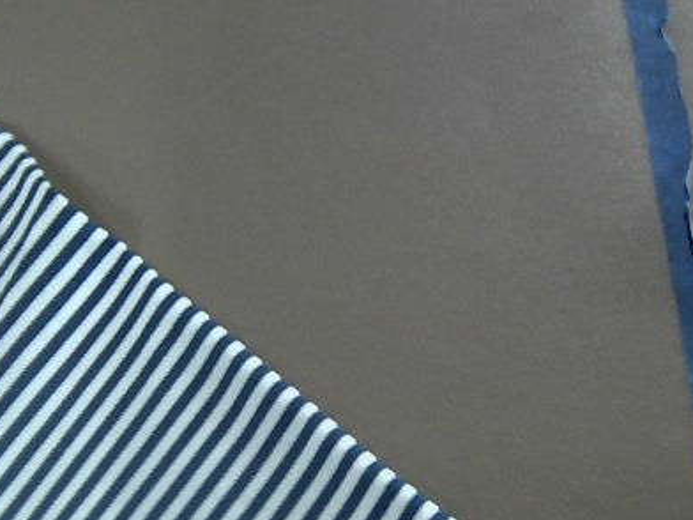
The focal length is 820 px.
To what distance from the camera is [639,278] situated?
0.608 ft

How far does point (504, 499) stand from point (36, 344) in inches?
5.06

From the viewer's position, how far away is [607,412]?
18.0 centimetres

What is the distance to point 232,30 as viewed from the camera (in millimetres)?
235

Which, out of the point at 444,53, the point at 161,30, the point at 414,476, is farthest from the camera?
the point at 161,30

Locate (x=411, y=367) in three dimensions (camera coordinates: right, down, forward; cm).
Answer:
(1.6, 2.6, 19.8)

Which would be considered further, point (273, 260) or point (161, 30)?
point (161, 30)

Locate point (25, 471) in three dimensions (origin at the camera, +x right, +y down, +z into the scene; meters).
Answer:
(-0.083, 0.055, 0.217)

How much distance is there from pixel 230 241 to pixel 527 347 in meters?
0.083

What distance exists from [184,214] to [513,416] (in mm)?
103

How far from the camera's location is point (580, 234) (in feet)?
0.630

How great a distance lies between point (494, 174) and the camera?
7.96 inches

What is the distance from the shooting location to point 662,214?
0.187m

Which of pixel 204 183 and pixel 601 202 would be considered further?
pixel 204 183

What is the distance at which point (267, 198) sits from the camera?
220 mm

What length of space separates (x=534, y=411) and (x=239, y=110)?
11.3 cm

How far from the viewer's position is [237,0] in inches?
9.31

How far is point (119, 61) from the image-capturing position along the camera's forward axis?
243 millimetres

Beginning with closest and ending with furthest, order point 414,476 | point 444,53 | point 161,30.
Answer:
1. point 414,476
2. point 444,53
3. point 161,30

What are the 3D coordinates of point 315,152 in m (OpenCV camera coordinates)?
(-0.008, -0.028, 0.219)

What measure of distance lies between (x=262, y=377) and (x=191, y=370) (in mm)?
20

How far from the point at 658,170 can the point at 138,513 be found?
153mm

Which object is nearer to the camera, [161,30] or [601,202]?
[601,202]
